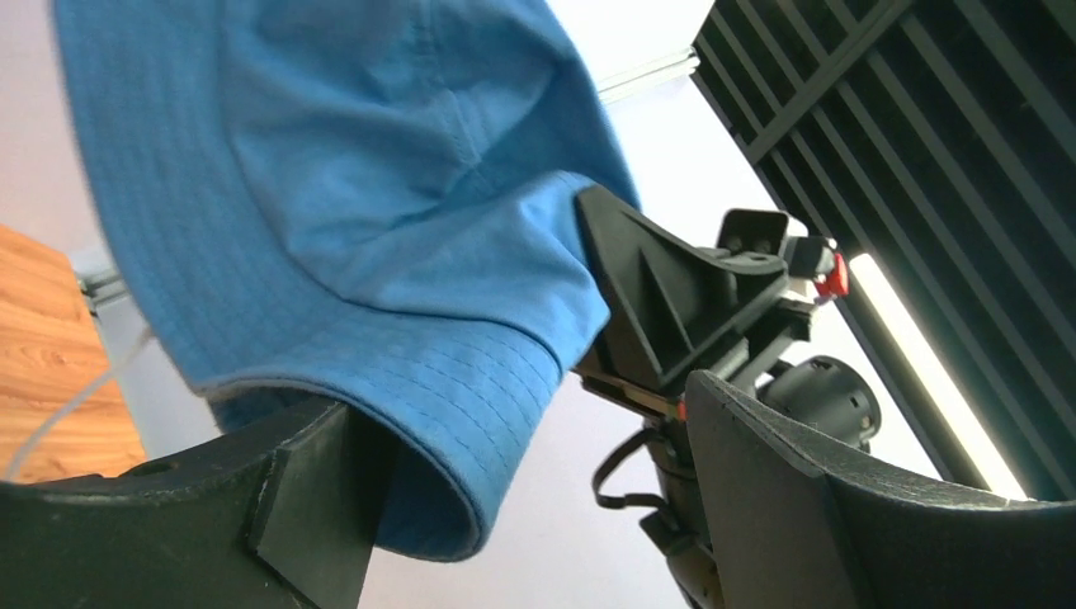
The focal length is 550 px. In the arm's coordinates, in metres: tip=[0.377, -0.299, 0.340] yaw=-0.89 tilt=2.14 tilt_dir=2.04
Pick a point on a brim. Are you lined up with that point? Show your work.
Brim: at (211, 314)
Spot straight below the gripper: (521, 391)
Error right in the image ~ -0.062 m
Error up in the image ~ -0.009 m (measured in the arm's xy plane; from this camera angle, the point appears above the landing spot)
Image right, in the arm's axes = (cos(yaw), sin(yaw)) = (cos(-0.89), sin(-0.89)) = (0.629, -0.777)
Image up, in the arm's axes = (-sin(yaw), cos(yaw)) = (0.777, 0.629)
Move = error right * image right + error up * image up = -0.062 * (0.629, -0.777) + (-0.009) * (0.777, 0.629) = (-0.046, 0.043) m
New position = tip + move = (0.377, -0.299) + (-0.046, 0.043) = (0.331, -0.256) m
Length of the move = sqrt((-0.046)**2 + 0.043**2) = 0.063 m
Lined up (within 0.02 m)? 0.063 >= 0.02, so no
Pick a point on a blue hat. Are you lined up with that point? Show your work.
Blue hat: at (345, 149)
Spot straight below the gripper: (521, 391)
Error right in the image ~ -0.092 m
Error up in the image ~ -0.017 m (measured in the arm's xy plane; from this camera angle, the point appears above the landing spot)
Image right, in the arm's axes = (cos(yaw), sin(yaw)) = (cos(-0.89), sin(-0.89)) = (0.629, -0.777)
Image up, in the arm's axes = (-sin(yaw), cos(yaw)) = (0.777, 0.629)
Move = error right * image right + error up * image up = -0.092 * (0.629, -0.777) + (-0.017) * (0.777, 0.629) = (-0.071, 0.061) m
New position = tip + move = (0.377, -0.299) + (-0.071, 0.061) = (0.306, -0.238) m
Length of the move = sqrt((-0.071)**2 + 0.061**2) = 0.094 m
Lined up (within 0.02 m)? 0.094 >= 0.02, so no
